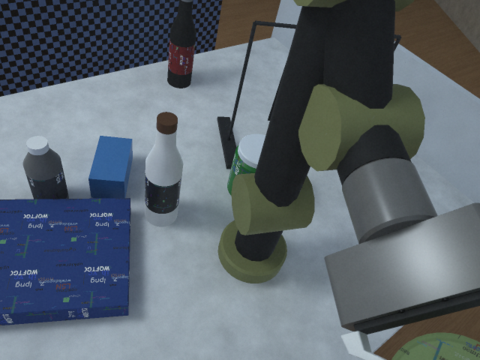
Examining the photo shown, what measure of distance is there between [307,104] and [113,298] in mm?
391

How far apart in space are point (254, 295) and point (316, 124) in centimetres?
35.7

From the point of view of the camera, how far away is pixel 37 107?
2.820 feet

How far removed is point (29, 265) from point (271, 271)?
374 mm

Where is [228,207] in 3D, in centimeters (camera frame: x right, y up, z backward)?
(-2.3, -5.4, -77.8)

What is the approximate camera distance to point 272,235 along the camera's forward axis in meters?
0.611

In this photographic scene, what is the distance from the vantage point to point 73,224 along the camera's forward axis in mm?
645

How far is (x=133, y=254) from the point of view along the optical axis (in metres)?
0.673

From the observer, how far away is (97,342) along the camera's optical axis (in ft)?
1.876

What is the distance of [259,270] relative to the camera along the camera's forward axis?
65.8cm

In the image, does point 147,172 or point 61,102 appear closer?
point 147,172

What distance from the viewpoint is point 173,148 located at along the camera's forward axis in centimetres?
60.0

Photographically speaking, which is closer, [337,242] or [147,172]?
[147,172]

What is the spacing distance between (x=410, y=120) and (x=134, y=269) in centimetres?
47.9

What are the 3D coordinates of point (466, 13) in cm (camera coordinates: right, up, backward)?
(185.7, 136.6, -324.0)

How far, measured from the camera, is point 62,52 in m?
1.211

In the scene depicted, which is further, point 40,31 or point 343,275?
point 40,31
